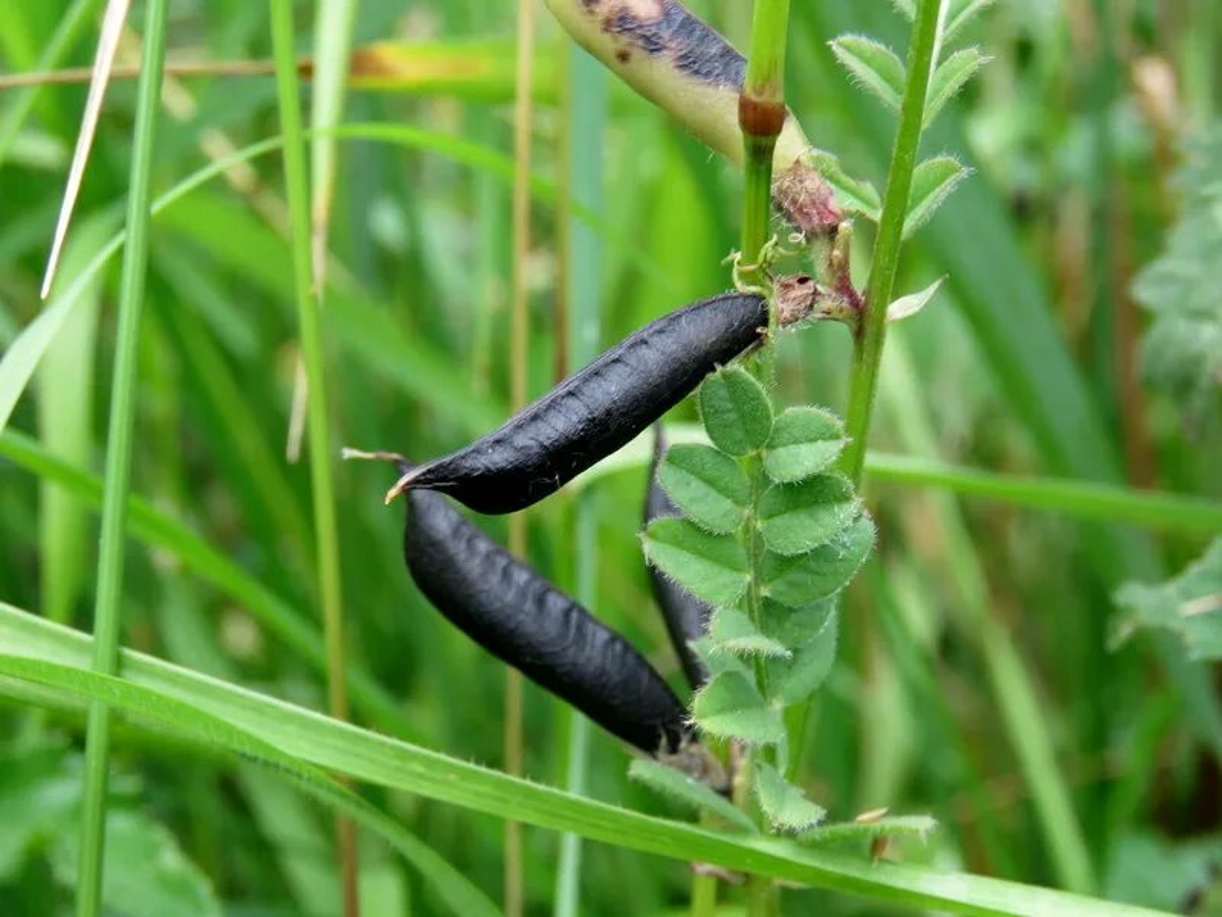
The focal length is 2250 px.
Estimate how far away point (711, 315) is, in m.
0.156
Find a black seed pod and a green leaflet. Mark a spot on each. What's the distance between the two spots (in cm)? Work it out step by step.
Black seed pod: at (604, 404), depth ≈ 15.3 cm
Green leaflet: at (817, 567), depth ≈ 16.5 cm
Difference in the image plane ≈ 2.0 cm
Depth difference = 16.5 - 15.3 = 1.2 cm
Distance = √(difference in the image plane² + depth difference²) = √(2.0² + 1.2²) = 2.3 cm
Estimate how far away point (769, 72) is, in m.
0.155
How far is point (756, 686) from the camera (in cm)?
16.9
